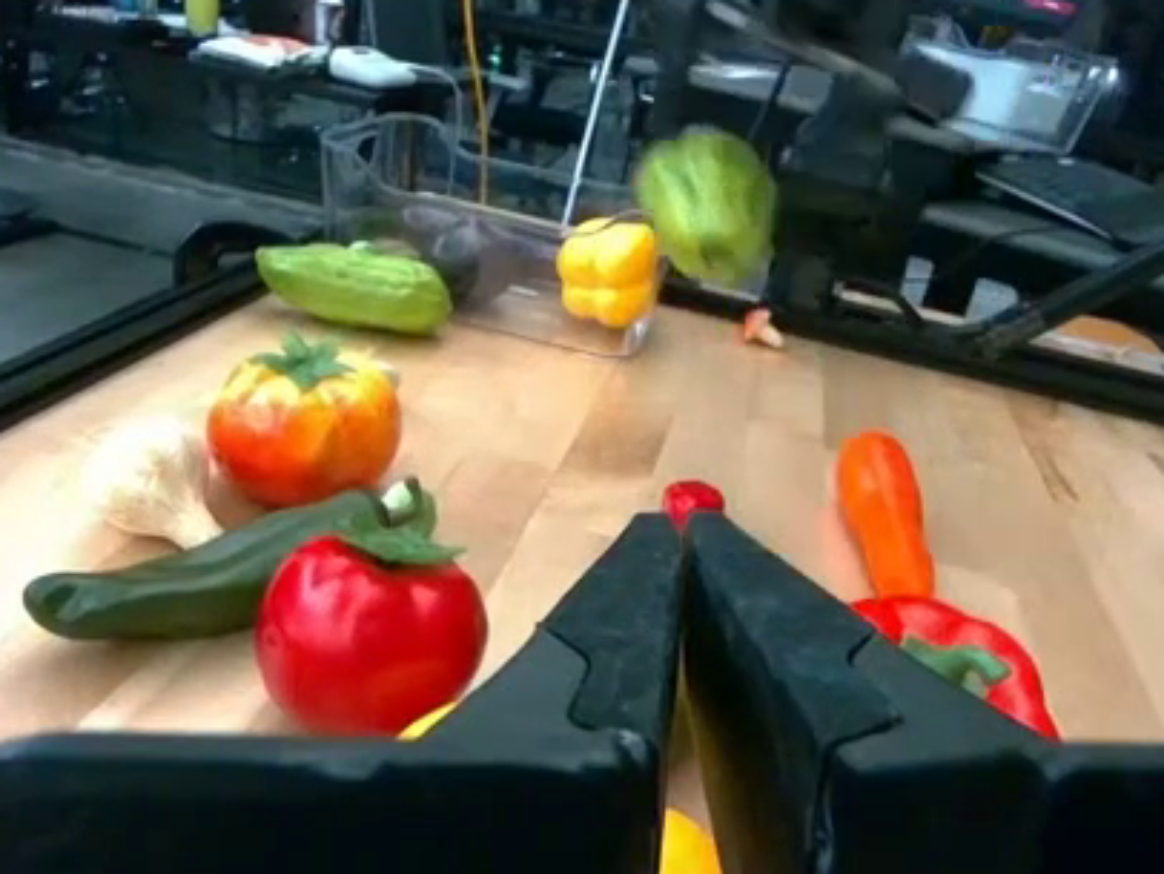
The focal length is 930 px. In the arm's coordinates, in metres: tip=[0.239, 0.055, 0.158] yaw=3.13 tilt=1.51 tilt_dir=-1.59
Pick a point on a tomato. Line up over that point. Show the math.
Tomato: pixel (371, 631)
Where the gripper would land: below the picture
Offset right in the picture ≈ -0.056 m
Offset up in the picture ≈ 0.132 m
Picture right, in the arm's axes = (cos(yaw), sin(yaw)) = (cos(3.13), sin(3.13)) = (-1.000, 0.012)
Picture up, in the arm's axes = (-sin(yaw), cos(yaw)) = (-0.012, -1.000)
Move = offset right × picture right + offset up × picture up = -0.056 × (-1.000, 0.012) + 0.132 × (-0.012, -1.000) = (0.054, -0.133) m
New position = tip + move = (0.239, 0.055) + (0.054, -0.133) = (0.293, -0.078) m
Length of the move = √(0.054² + (-0.133)²) = 0.144 m
Lined up before the move (within 0.02 m)? 0.144 ≥ 0.02, so no
